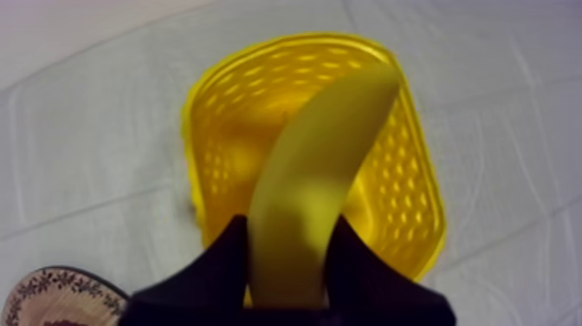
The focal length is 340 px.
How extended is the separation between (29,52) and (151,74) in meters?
0.22

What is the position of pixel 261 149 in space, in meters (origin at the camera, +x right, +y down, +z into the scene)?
(-0.040, -0.015, 0.343)

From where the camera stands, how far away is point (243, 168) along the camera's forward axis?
1.107 feet

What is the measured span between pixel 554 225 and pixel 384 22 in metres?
0.36

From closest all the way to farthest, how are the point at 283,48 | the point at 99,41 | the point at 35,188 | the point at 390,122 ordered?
the point at 283,48 → the point at 390,122 → the point at 35,188 → the point at 99,41

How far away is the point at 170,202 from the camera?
334mm

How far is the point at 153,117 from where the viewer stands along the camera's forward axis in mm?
344

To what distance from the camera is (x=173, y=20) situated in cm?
36.1

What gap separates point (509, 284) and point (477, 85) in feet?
0.84

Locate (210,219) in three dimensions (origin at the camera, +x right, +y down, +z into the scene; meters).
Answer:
(-0.067, 0.042, 0.243)

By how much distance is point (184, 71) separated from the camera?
0.35 metres

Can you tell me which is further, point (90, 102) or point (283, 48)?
point (90, 102)

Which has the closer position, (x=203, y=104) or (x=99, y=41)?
(x=203, y=104)

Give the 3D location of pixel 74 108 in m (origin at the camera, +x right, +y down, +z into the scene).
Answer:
(-0.276, -0.067, 0.339)

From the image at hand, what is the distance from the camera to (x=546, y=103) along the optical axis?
15.09 inches

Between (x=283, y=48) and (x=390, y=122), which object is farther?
(x=390, y=122)

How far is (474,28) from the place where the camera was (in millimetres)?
389

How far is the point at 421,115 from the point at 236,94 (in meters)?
0.21

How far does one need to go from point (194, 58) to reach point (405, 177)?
0.26 m

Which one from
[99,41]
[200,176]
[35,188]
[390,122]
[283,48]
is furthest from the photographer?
[99,41]

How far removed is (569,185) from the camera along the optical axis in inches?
14.58

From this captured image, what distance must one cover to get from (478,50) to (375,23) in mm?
147

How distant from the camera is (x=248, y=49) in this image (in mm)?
252
